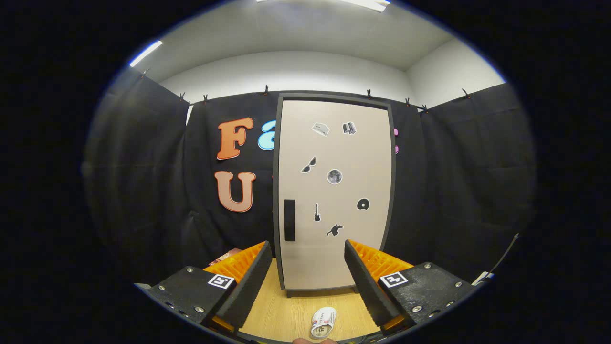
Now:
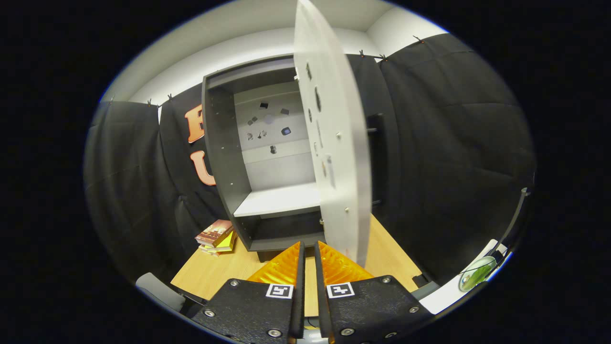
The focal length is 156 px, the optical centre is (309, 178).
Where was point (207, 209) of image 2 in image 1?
[217, 232]
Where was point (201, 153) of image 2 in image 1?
[229, 174]
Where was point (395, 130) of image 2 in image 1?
[422, 185]
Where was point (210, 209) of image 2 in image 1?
[221, 232]
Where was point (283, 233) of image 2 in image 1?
hidden
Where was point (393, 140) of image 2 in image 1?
[419, 194]
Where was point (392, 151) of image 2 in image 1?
[417, 204]
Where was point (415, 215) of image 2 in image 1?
[422, 262]
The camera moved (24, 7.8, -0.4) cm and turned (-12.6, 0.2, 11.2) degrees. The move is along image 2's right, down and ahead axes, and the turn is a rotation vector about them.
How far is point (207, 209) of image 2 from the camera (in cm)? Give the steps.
Match in image 1: (217, 232)
Lens distortion: too large to triangulate
Depth ~ 108.4 cm
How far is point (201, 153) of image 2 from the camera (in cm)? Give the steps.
Match in image 1: (229, 174)
Lens distortion: too large to triangulate
Depth ~ 94.5 cm
